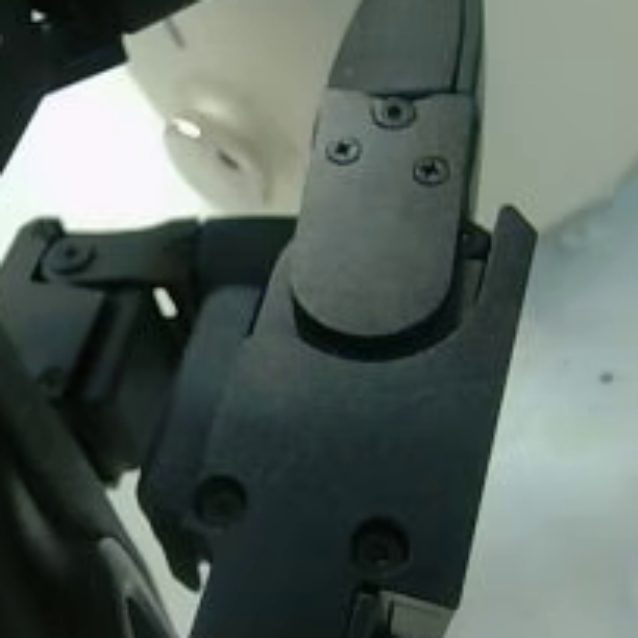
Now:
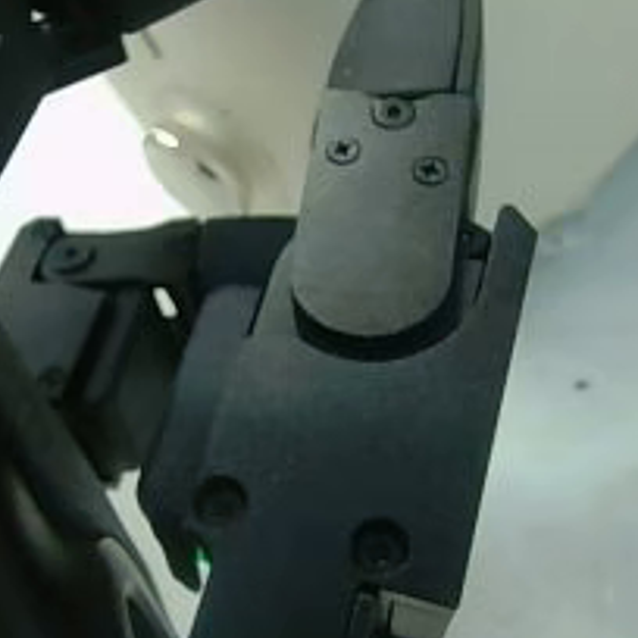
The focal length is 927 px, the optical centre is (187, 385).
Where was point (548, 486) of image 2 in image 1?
[577, 477]
